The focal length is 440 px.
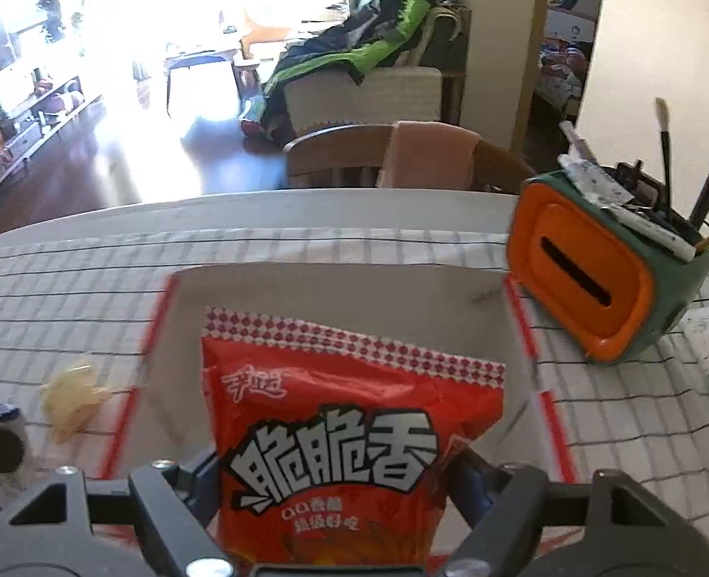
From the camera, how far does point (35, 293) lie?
0.481 metres

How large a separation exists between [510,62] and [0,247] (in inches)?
82.04

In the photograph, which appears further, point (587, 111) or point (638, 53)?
point (587, 111)

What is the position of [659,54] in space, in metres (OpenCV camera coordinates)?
(0.631, -0.511, 0.653)

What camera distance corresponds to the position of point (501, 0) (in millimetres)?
1600

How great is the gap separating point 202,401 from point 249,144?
8.357 ft

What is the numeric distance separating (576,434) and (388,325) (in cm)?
20.0

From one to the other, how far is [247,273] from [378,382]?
248mm

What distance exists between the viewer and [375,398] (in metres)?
0.109

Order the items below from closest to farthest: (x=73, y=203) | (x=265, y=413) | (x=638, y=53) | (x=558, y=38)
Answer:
(x=265, y=413) → (x=638, y=53) → (x=73, y=203) → (x=558, y=38)

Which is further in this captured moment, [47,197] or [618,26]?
[47,197]

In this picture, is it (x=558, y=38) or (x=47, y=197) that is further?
(x=558, y=38)

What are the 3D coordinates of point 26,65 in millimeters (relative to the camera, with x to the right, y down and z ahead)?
(-2668, -1980, 2535)

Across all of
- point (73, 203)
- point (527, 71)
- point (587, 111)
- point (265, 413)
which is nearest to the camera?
point (265, 413)

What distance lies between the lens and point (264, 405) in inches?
4.37

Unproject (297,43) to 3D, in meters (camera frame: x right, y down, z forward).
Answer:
(-0.259, -1.174, 1.847)

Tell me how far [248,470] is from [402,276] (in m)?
0.254

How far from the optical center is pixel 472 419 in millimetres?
111

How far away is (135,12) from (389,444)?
4847mm

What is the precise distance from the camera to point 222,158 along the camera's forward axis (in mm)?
2523

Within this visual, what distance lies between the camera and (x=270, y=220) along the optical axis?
581mm

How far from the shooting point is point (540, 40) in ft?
5.675

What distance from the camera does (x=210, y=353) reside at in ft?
0.399
